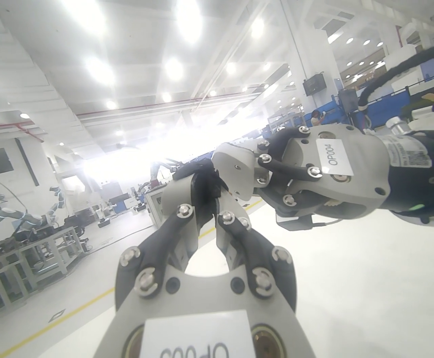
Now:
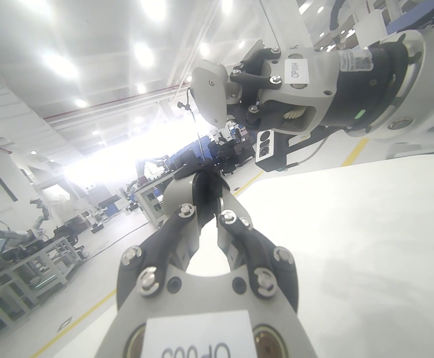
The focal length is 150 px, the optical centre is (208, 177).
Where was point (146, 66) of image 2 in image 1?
[174, 80]
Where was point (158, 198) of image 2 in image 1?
hidden
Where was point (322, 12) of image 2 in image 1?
[351, 43]
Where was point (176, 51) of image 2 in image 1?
[204, 67]
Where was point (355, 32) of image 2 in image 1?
[385, 63]
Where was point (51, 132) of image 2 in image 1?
[80, 128]
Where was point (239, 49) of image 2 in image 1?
[263, 71]
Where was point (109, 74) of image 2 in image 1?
[140, 82]
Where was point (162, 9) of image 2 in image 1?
[197, 30]
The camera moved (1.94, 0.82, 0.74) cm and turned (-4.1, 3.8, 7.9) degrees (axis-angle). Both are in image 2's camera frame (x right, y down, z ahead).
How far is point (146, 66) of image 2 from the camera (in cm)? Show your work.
Match in image 1: (174, 80)
Lens distortion: small
With the camera's turn undone = (174, 80) rotated by (4.1, -3.8, -7.9) degrees = (147, 69)
Parallax in y = 69 - 66 = 3 px, too small to triangulate
Depth by eye ≈ 601.0 cm
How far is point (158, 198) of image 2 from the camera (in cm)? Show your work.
Match in image 1: hidden, so can't triangulate
Depth by eye ≈ 353.4 cm
